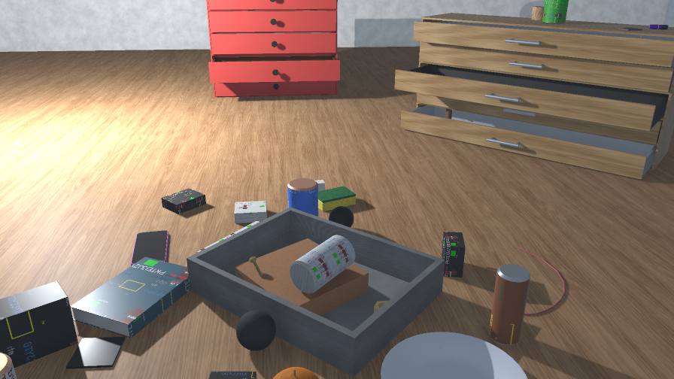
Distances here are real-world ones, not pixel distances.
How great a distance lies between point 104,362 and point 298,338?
0.32 m

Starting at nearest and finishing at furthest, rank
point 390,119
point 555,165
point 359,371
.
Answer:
point 359,371 → point 555,165 → point 390,119

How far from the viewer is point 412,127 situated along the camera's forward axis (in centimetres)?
208.3

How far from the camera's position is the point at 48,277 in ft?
3.72

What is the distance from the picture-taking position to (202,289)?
1.06 meters

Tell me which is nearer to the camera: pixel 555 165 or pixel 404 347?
pixel 404 347

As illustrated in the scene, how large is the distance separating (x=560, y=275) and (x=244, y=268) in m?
0.65

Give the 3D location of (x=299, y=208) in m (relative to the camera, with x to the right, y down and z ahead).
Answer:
(-0.091, 0.046, 1.309)

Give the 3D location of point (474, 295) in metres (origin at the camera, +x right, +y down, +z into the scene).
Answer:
(0.270, 0.209, 1.075)

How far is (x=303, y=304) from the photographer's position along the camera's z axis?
96.7 cm

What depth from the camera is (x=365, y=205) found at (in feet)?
4.82

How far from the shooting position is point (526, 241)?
128.3 centimetres

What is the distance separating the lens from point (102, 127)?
2.15 m

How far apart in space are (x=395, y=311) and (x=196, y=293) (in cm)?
40.2

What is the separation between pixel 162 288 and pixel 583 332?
30.57 inches

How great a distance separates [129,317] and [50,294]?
13.3 cm

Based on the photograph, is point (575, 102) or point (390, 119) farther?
point (390, 119)

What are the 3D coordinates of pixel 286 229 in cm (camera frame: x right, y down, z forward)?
(-11.6, 9.3, 127.0)

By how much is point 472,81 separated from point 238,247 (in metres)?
1.05

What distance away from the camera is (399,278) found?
3.692ft

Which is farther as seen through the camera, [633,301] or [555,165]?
[555,165]

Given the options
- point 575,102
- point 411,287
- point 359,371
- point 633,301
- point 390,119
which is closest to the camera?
point 359,371

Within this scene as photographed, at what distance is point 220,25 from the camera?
248.9cm
